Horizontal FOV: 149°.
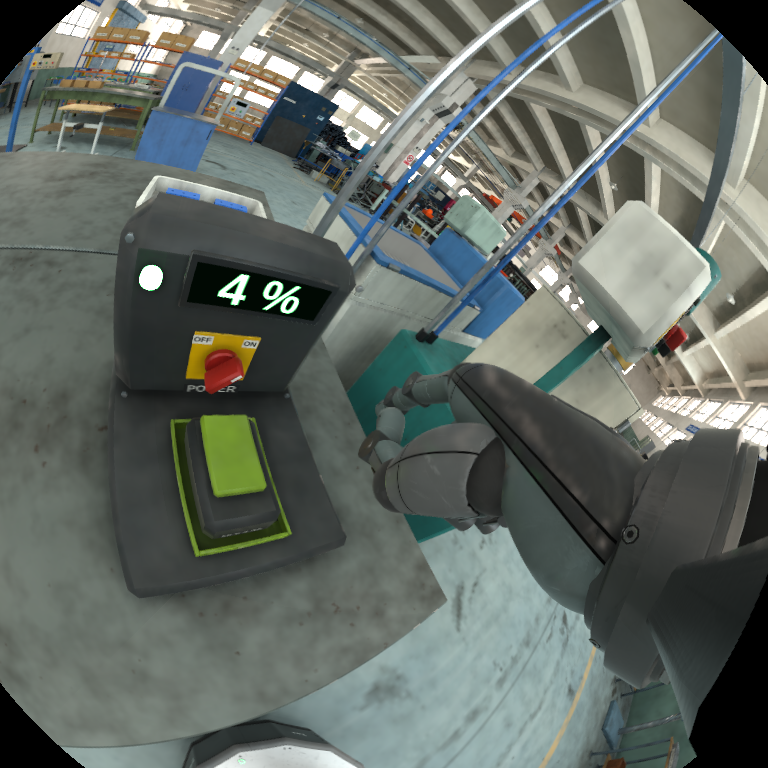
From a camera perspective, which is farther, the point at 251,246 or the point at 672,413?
the point at 672,413

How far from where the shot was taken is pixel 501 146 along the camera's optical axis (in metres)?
11.295

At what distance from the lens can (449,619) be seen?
118.2 cm

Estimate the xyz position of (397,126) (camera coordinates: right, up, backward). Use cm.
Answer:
(2.1, 40.8, -33.8)

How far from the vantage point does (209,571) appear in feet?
0.658

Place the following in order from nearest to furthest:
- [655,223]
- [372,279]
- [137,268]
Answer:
[137,268], [655,223], [372,279]

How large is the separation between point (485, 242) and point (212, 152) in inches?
218.77

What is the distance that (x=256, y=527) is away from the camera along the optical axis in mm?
238

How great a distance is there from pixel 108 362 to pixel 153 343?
173 millimetres

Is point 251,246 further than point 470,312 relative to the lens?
No

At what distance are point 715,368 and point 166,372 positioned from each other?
60.640 ft

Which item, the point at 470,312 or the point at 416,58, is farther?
the point at 416,58

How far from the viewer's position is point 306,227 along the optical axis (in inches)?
46.17

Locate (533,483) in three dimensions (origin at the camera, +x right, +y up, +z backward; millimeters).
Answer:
(37, -25, -63)

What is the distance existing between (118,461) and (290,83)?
1035.8 cm

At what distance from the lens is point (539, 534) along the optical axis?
56mm

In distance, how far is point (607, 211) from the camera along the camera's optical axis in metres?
8.264

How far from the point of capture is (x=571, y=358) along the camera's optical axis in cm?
58.9

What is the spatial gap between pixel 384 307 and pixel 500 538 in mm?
1854

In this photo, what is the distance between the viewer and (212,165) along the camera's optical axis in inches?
123.70

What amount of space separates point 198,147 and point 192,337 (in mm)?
3790

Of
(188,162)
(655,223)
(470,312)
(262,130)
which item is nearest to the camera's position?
(655,223)

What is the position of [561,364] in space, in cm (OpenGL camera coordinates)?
(42.0, 4.6, -60.7)
